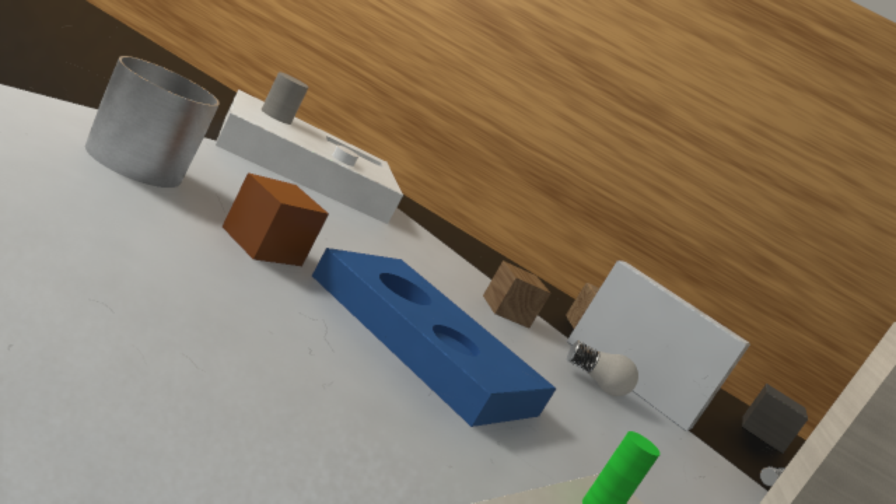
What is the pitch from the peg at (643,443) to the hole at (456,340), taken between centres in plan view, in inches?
4
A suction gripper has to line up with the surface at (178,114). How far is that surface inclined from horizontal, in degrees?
90
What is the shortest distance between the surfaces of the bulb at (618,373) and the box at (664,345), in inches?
1
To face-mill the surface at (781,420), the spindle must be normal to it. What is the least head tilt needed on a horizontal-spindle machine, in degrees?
0
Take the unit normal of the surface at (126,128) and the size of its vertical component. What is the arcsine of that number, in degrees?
1
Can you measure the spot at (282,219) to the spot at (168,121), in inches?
3
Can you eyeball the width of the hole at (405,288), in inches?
1
